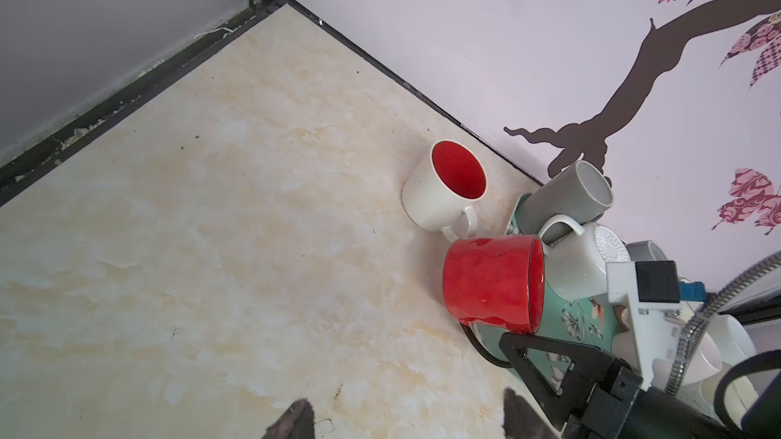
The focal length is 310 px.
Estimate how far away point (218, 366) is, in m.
0.247
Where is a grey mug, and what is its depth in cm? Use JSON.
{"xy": [578, 195], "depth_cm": 41.4}
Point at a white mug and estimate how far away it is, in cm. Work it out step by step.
Location: (457, 176)
Edges: (413, 171), (474, 202)
Size in the image = √((474 - 413)² + (202 - 171)²) = 68 px
Physical size ≈ 8.2 cm
Depth = focal length · physical size / size in the image = 310 · 8.2 / 68 = 37.4 cm
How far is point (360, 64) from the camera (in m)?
0.495
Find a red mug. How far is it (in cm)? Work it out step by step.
Location: (493, 269)
Edges: (443, 284), (544, 284)
Size in the image = 544 - 443 = 101 px
Physical size ≈ 10.0 cm
Depth = focal length · physical size / size in the image = 310 · 10.0 / 101 = 30.7 cm
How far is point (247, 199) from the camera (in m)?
0.316
